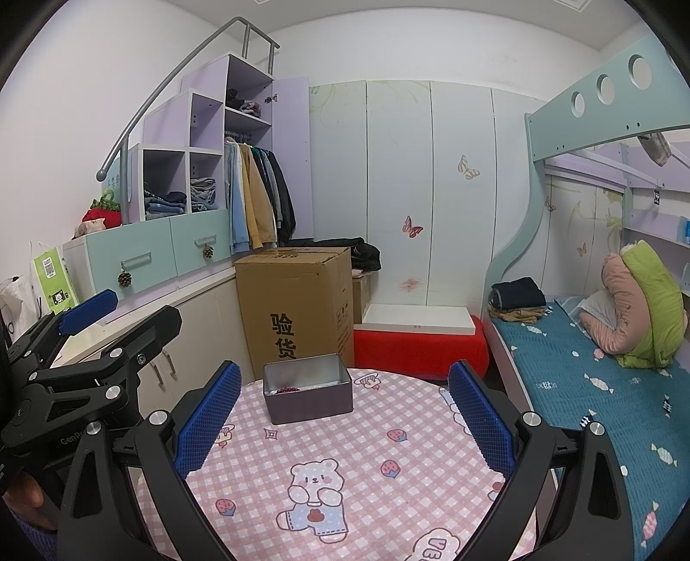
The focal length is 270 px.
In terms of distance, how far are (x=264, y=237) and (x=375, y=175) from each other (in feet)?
2.505

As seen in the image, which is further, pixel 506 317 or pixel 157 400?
pixel 506 317

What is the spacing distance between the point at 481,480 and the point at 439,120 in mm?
1689

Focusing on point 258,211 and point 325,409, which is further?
point 258,211

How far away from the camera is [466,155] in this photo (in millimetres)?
1333

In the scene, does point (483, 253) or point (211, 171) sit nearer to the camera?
point (211, 171)

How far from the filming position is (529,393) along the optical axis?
0.771 m

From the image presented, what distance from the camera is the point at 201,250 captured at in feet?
3.372

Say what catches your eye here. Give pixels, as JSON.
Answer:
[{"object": "red beads", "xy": [288, 390]}]

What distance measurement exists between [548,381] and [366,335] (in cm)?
95.4

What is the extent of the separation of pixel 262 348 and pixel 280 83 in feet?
5.384

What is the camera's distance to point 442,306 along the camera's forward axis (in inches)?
64.50

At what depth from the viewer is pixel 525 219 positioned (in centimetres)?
132.6

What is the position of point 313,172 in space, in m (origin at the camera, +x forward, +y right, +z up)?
(1.586, -0.208, 0.745)

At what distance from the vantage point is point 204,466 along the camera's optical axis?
29.4 centimetres

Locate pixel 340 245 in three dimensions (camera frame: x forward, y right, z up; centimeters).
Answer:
(144.1, -3.1, 23.5)

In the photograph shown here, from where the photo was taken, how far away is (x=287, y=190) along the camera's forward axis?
157.7 centimetres

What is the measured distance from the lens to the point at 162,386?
2.349ft
